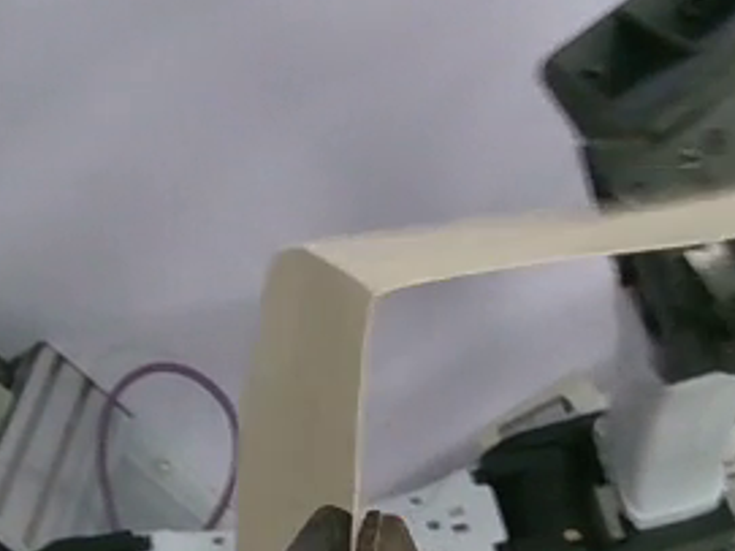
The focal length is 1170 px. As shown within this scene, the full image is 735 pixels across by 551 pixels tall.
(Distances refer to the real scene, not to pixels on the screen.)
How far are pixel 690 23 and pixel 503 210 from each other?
1.713 ft

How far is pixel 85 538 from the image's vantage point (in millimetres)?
604

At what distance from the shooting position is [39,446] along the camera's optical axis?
2.723 ft

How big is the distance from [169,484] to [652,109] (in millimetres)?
724

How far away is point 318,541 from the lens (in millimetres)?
125

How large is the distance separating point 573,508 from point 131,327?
0.40 meters

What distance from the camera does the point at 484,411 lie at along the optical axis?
2.952ft

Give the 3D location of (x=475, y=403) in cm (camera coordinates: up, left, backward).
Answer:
(-9.9, -8.4, -89.5)

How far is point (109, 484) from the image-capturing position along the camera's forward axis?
0.87 m

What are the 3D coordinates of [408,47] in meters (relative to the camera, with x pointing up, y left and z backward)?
(0.140, -0.026, -0.747)

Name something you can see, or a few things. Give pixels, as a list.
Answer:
- paper (307,386)

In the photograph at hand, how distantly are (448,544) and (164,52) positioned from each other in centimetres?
35.9

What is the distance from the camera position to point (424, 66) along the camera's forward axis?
29.62 inches

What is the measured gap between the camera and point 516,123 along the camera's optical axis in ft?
2.54

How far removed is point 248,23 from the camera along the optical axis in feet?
2.44
